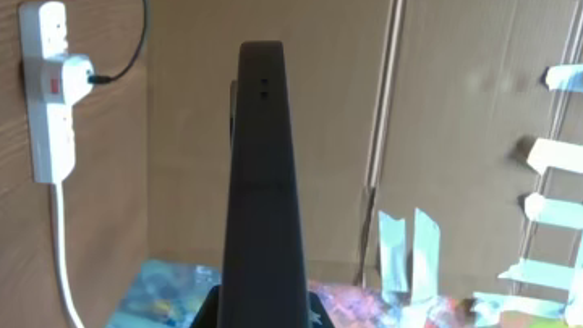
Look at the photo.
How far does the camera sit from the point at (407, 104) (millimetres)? 945
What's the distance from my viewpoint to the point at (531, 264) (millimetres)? 1042
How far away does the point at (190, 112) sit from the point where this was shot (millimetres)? 980
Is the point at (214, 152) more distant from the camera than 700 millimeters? Yes
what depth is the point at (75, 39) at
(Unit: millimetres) 660
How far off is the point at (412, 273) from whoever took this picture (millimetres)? 1068
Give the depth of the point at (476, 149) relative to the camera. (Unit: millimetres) 965
